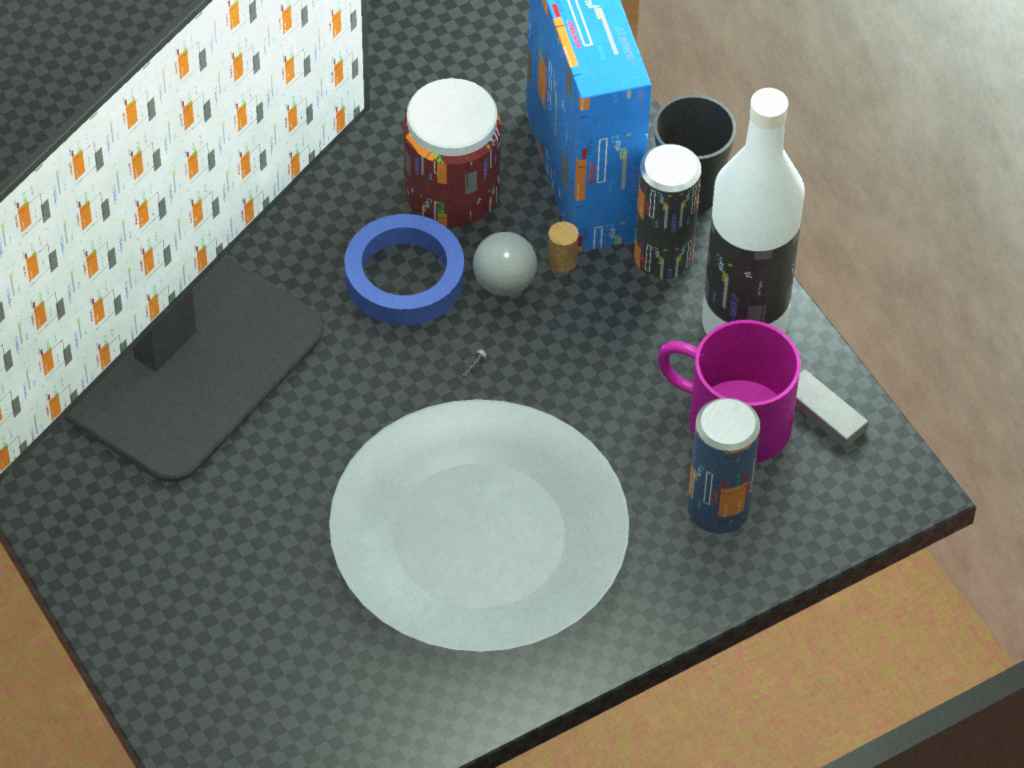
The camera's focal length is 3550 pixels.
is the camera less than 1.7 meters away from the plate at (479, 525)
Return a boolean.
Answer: False
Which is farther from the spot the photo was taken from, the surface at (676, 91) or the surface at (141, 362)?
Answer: surface at (676, 91)
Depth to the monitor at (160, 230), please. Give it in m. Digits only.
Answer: 2.94
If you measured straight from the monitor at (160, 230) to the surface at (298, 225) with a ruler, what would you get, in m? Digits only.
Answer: 0.28
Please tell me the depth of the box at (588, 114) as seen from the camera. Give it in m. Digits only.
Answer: 3.03
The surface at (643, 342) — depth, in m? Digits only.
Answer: 3.14
